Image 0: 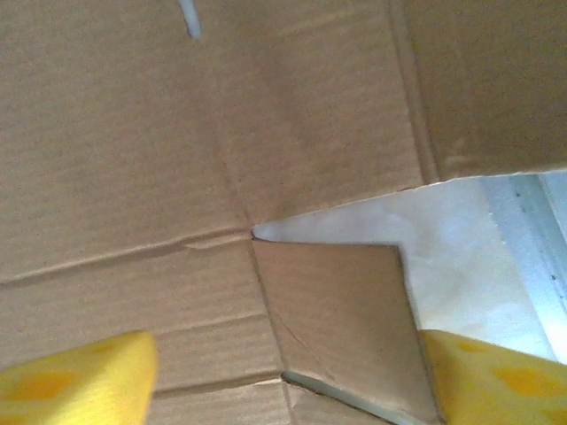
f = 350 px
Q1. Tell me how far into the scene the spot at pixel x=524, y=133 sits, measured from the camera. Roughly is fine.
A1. 91 millimetres

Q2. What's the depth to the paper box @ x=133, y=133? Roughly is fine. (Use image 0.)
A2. 103 millimetres

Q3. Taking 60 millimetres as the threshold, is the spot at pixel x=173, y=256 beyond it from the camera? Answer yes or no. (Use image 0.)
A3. Yes

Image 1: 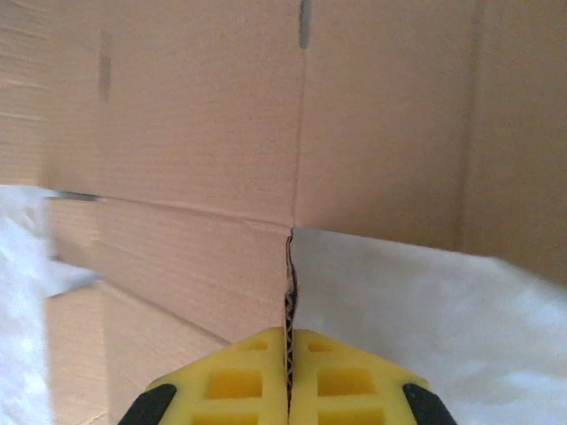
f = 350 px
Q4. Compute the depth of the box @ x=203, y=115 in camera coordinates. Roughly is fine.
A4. 183 millimetres

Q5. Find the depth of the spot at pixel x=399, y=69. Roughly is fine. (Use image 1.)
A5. 148 millimetres

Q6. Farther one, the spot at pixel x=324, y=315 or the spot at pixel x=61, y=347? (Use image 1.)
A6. The spot at pixel x=61, y=347

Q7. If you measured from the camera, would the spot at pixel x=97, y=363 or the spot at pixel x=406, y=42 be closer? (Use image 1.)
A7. The spot at pixel x=406, y=42

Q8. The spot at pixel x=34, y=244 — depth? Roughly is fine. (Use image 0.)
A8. 113 millimetres

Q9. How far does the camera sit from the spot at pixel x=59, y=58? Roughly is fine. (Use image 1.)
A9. 221 millimetres

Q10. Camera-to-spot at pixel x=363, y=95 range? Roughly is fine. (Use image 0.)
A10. 95 millimetres

